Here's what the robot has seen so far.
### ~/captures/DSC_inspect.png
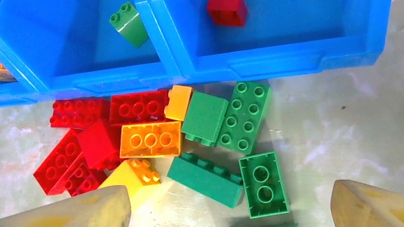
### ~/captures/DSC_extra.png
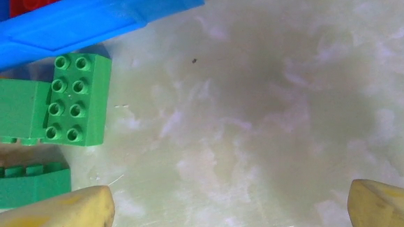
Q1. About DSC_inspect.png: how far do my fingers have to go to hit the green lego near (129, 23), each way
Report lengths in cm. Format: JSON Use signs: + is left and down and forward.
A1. {"left_cm": 10.5, "down_cm": -1.5, "forward_cm": 22.4}

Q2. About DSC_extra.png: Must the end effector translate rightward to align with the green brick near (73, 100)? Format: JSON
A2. {"value": false}

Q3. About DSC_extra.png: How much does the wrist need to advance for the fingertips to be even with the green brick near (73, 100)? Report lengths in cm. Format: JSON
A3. {"value_cm": 9.5}

